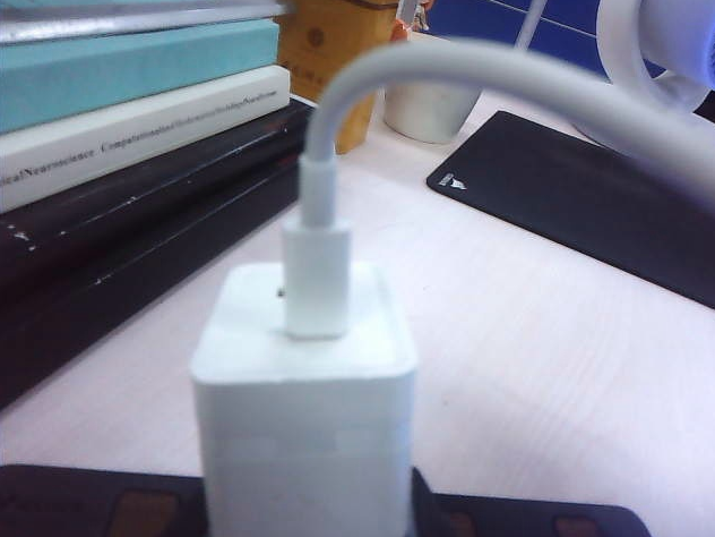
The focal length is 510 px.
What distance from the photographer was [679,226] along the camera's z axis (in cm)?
47.9

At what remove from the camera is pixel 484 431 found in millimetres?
226

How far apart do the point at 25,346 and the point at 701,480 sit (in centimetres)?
28.7

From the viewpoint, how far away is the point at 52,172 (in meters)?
0.20

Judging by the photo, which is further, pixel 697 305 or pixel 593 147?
pixel 593 147

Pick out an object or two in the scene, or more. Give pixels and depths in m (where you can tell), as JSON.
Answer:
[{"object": "strip", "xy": [530, 521]}, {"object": "charger", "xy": [302, 415], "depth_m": 0.071}]

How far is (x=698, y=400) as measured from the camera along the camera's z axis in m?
0.28

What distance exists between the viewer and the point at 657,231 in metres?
0.45

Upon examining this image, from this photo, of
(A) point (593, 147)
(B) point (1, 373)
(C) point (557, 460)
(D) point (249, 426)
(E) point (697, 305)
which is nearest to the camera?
(D) point (249, 426)

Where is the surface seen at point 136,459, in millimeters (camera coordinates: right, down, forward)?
(-76, 66, 180)

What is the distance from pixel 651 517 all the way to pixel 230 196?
0.811ft

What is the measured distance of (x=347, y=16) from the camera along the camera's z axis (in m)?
0.37

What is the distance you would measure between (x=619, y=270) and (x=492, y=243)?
0.10 metres

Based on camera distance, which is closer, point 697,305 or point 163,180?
point 163,180

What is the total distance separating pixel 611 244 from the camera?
408 millimetres

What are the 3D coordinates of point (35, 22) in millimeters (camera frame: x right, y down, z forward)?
(-125, -96, 203)

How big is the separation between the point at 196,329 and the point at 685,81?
0.71 meters

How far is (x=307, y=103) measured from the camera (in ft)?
1.19
